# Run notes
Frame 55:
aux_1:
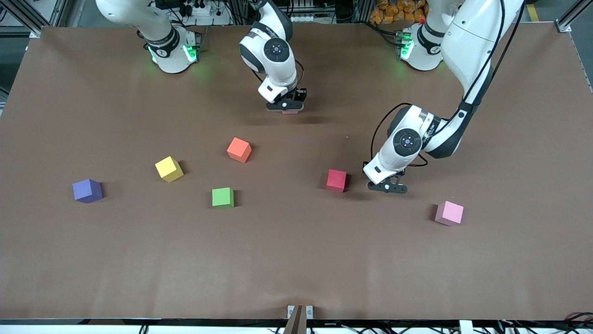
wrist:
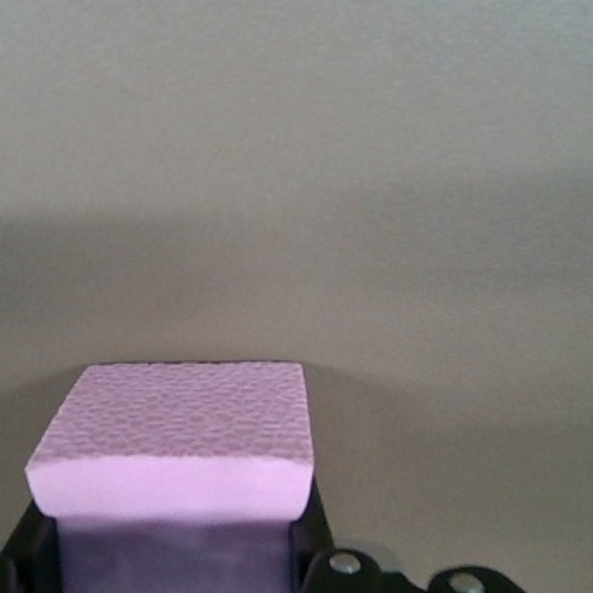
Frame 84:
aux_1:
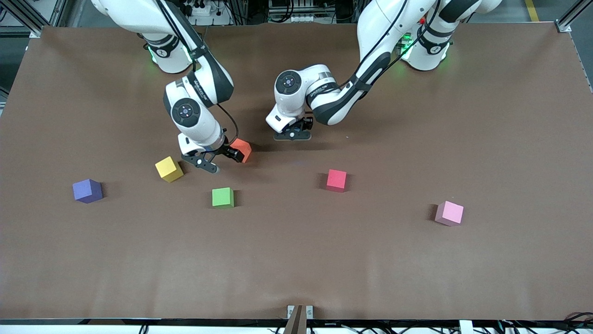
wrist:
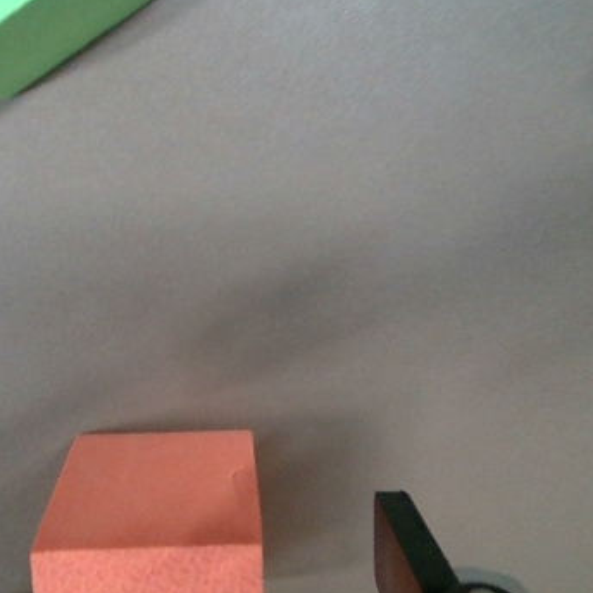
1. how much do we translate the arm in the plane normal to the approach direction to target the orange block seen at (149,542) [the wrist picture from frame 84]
left 0.008 m, then down 0.009 m
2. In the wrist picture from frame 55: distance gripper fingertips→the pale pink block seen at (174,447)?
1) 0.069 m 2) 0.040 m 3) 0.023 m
2)
